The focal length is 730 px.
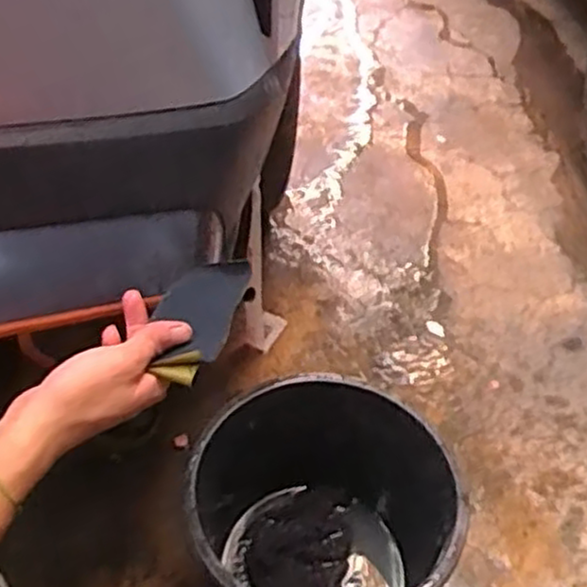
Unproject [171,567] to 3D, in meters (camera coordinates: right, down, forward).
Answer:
(-0.144, 0.322, 0.878)

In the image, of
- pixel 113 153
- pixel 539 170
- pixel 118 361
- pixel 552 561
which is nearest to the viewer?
pixel 118 361

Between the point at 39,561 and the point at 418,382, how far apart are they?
1.811 feet

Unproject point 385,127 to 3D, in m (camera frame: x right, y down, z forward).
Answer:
(0.189, -0.344, 1.510)

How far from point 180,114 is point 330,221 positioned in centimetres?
73.6

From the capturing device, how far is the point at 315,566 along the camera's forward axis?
0.849 metres

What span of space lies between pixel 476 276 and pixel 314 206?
0.316 metres

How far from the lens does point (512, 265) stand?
1.247 m

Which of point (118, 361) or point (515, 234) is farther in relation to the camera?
point (515, 234)

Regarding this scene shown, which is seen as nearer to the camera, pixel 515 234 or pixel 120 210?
pixel 120 210

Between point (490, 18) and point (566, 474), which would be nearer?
point (566, 474)

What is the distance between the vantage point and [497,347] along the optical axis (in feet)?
3.699

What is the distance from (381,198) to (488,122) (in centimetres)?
34.8

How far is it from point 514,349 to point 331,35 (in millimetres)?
985

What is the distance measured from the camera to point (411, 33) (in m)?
1.786

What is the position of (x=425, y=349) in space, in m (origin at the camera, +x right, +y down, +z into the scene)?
(0.197, 0.082, 1.113)

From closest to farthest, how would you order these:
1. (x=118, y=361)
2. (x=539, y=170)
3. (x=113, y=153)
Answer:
(x=118, y=361)
(x=113, y=153)
(x=539, y=170)

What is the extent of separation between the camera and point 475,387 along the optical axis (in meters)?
1.075

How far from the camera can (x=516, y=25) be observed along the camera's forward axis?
1.794m

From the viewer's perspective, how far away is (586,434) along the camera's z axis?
40.64 inches

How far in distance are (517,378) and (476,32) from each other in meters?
1.052

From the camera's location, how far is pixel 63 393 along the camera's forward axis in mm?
454

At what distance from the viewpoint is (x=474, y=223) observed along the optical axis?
1317 mm
